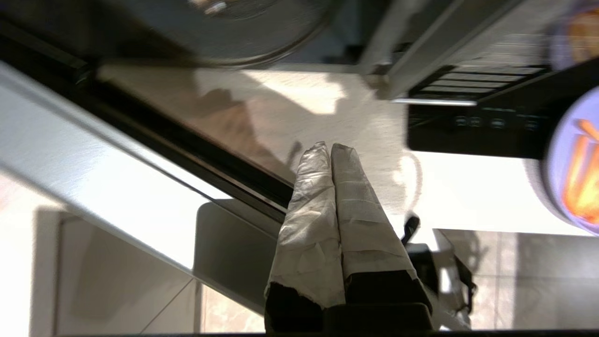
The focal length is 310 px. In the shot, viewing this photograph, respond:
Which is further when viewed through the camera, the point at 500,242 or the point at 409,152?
the point at 500,242

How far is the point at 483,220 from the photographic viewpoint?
39.7 centimetres

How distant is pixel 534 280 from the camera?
47.48 inches

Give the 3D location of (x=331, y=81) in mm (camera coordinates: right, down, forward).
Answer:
(39, -117, 390)

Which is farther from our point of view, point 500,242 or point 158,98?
point 500,242

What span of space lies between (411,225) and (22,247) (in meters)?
0.53

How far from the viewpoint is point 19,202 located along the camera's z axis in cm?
41.6

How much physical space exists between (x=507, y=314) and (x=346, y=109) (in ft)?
4.24

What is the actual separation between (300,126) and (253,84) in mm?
80

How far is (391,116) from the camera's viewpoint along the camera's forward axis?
39.5 cm

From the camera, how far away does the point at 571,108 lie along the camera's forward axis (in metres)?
0.37

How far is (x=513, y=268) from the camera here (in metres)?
1.21

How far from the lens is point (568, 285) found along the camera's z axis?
120.3 centimetres

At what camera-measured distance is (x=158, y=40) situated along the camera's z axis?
0.33m

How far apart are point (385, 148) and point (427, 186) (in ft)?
0.24

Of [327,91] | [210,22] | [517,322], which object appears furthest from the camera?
[517,322]

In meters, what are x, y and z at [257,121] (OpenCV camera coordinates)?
(-0.056, -0.065, 0.387)

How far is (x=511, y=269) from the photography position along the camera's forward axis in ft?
3.96

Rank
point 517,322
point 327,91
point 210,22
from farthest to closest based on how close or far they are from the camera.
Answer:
point 517,322 > point 327,91 > point 210,22

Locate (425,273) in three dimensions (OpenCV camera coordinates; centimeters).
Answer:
(41.3, 33.5, 101.2)

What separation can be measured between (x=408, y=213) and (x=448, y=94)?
0.503 feet

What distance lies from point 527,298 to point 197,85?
1458mm
